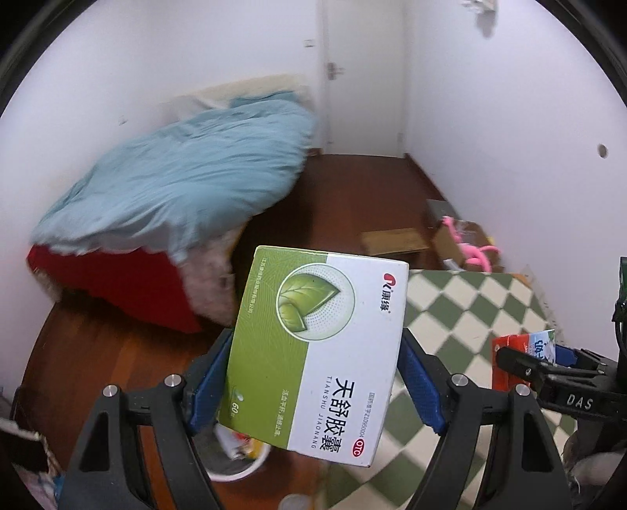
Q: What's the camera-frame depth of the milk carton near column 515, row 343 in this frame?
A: Close to 14.8 cm.
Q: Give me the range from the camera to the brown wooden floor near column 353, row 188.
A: The camera is 175.3 cm from the brown wooden floor near column 353, row 188.
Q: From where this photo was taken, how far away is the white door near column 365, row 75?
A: Approximately 172.3 cm.
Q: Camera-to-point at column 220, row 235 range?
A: Roughly 59.9 cm.
